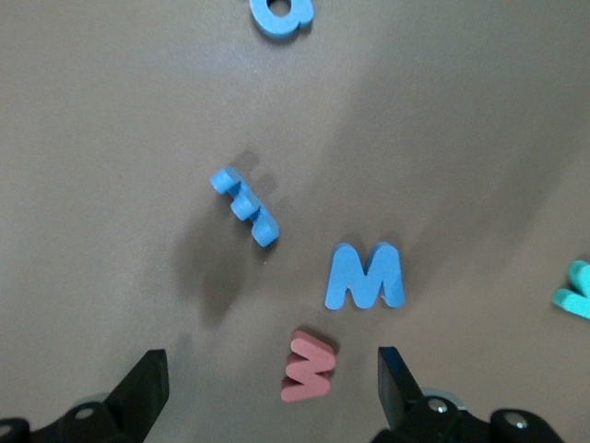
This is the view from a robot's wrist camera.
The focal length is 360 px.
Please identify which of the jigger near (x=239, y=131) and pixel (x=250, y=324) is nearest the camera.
no jigger in view
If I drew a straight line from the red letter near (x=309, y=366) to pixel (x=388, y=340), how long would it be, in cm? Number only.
4.3
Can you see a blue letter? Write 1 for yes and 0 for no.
1
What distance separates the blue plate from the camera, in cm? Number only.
not visible
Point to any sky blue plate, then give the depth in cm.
not in the image
